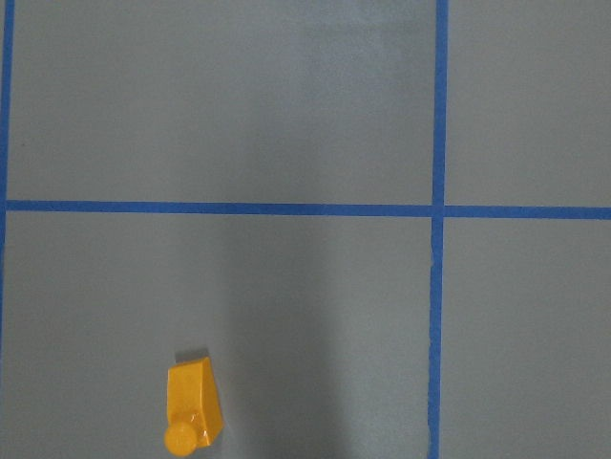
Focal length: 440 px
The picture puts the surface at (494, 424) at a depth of 0.37 meters.
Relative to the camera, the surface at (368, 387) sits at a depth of 0.38 meters.
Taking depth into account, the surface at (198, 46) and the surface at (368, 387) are 0.34 meters apart.
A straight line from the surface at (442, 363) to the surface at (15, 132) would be 0.44 meters long.
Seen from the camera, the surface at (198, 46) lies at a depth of 0.40 meters.
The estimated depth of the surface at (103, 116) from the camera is 0.41 meters.
